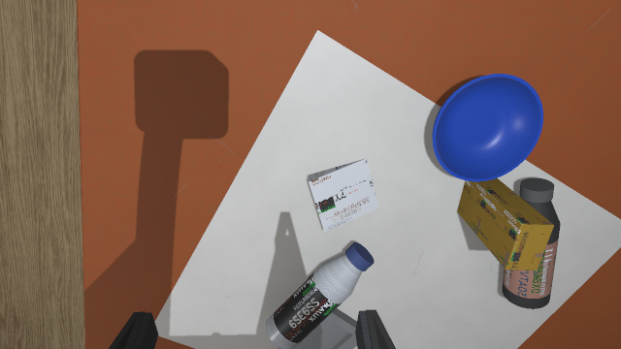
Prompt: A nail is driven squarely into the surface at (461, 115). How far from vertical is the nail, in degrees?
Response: 0

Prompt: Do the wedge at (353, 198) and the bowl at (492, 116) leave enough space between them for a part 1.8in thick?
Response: yes

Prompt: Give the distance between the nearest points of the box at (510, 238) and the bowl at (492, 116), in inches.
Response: 0.2

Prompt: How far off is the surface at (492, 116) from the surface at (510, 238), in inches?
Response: 4.9

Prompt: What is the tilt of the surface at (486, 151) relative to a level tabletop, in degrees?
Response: 37

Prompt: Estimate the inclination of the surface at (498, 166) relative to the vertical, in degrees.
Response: 26

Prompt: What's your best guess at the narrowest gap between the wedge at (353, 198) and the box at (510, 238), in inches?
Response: 3.5

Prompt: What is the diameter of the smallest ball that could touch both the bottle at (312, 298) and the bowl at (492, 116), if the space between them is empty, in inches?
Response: 4.8

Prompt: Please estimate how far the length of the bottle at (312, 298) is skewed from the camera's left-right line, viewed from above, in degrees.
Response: 50

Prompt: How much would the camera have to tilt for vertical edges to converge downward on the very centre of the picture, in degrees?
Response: 24

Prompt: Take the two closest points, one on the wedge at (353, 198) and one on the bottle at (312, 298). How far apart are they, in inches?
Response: 0.9

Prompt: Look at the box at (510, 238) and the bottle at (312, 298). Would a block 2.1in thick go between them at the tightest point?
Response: yes

